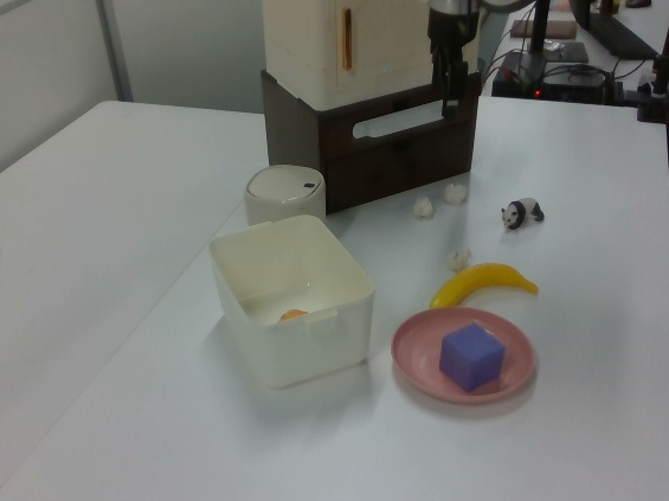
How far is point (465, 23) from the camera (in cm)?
106.6
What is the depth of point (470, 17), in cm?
106.5
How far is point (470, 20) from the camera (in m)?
1.067
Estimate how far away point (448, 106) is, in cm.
115.0
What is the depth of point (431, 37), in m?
1.103
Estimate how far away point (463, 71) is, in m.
1.090
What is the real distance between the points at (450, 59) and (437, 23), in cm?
6.0
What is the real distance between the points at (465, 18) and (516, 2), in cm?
15.8
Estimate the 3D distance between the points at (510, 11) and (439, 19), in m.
0.156
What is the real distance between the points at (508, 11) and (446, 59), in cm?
18.3
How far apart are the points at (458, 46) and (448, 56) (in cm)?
2.1
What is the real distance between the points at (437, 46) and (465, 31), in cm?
7.2
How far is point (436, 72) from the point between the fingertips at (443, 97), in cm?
4.8
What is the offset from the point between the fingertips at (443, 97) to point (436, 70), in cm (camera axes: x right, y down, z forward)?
-1.0, -4.8, 1.0
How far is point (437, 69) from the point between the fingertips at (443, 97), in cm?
5.1
